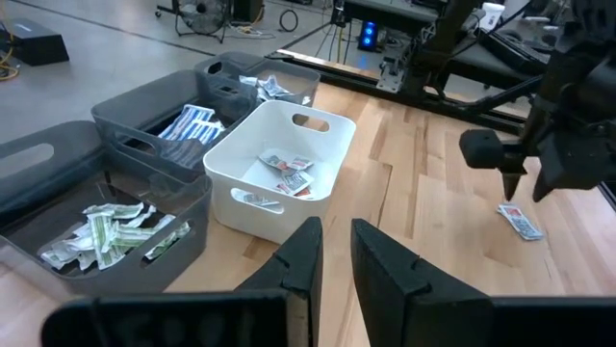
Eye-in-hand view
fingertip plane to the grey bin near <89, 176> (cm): 23
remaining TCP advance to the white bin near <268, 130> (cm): 30
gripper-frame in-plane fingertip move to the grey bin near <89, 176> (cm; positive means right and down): -26, 7
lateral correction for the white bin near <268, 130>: left
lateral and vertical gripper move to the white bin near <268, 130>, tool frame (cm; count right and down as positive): -7, 3
